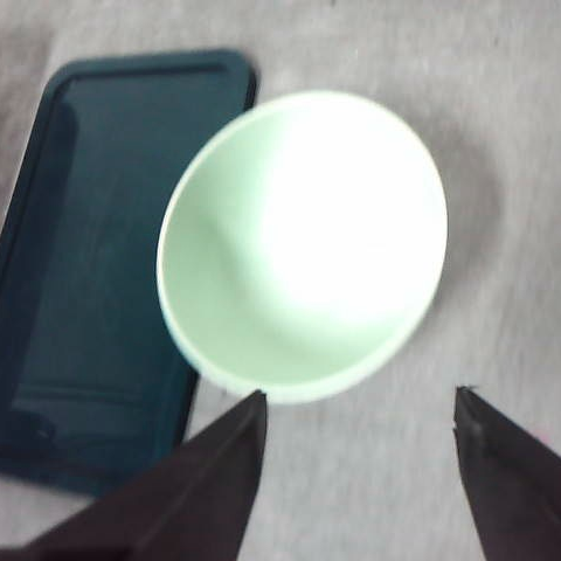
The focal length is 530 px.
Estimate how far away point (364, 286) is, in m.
0.28
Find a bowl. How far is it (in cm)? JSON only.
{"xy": [303, 246], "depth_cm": 29.3}
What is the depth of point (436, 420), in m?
0.25
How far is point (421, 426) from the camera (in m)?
0.25
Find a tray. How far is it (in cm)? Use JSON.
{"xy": [92, 258], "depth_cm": 32.4}
